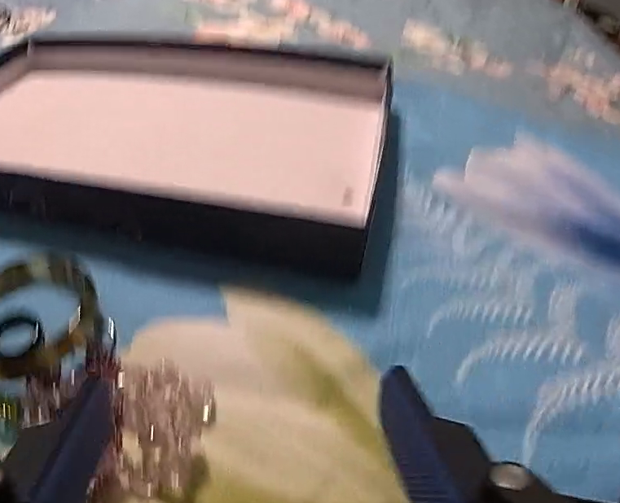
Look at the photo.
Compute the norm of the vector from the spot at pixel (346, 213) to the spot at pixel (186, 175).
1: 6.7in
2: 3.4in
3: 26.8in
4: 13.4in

2

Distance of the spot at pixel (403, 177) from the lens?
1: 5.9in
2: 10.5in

2

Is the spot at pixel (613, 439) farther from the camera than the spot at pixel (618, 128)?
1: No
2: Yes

1

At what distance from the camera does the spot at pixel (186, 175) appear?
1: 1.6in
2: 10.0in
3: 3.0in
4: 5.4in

2

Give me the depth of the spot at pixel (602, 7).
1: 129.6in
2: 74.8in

2

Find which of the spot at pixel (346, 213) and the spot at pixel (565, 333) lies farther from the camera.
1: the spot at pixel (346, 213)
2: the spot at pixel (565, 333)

1

